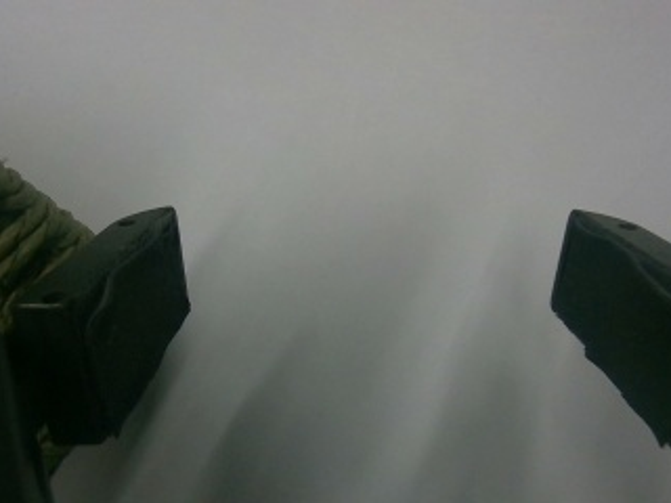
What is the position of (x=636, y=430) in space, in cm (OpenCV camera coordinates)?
(7.3, 4.3, 10.8)

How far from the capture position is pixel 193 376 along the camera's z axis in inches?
4.91

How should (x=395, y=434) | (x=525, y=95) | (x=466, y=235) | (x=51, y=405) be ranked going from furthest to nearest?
1. (x=525, y=95)
2. (x=466, y=235)
3. (x=395, y=434)
4. (x=51, y=405)

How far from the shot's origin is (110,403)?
7.1 centimetres

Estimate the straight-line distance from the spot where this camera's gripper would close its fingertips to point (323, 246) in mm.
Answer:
34

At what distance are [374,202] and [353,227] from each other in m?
0.012

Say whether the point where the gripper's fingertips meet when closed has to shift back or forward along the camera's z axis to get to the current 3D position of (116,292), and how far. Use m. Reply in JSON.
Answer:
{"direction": "back", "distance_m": 0.034}

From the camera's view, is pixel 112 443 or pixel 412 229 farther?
pixel 412 229

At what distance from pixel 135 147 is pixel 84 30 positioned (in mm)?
85

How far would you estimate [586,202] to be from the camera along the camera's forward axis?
0.140 metres

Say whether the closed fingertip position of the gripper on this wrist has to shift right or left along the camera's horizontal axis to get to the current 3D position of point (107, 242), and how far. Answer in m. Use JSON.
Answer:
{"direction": "left", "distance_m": 0.047}

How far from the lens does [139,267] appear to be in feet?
0.265

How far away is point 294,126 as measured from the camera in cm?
16.5

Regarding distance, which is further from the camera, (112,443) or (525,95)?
(525,95)

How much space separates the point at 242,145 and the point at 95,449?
104mm

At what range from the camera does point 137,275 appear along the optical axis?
3.16 inches

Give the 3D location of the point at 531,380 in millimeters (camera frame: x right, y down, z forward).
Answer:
(50, 33, 116)

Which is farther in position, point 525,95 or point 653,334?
point 525,95

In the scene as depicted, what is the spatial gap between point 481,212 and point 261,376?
82mm

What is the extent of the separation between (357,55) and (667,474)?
165 millimetres

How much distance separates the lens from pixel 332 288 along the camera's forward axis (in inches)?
5.25

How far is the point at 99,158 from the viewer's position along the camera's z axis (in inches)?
6.58

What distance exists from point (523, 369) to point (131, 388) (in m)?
0.093

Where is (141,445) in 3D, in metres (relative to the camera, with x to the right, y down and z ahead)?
(-0.050, 0.050, 0.117)

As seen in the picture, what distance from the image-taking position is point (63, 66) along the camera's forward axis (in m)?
0.196

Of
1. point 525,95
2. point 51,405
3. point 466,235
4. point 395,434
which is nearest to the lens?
point 51,405

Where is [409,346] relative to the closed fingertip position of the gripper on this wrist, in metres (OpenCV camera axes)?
(0.014, 0.030, 0.015)
